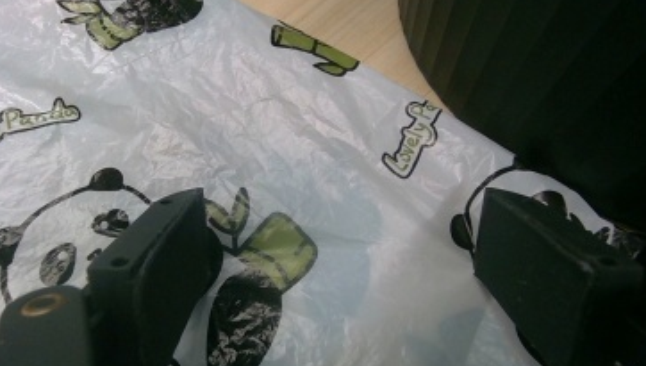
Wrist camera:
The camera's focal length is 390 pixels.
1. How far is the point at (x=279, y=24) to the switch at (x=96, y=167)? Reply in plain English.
This photo doesn't show any switch.
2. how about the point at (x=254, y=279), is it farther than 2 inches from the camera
Yes.
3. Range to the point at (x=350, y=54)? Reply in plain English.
It's about 5.7 inches away.
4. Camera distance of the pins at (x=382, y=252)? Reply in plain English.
I can't spot any pins.
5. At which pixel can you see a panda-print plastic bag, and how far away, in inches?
(x=222, y=116), 4.8 inches
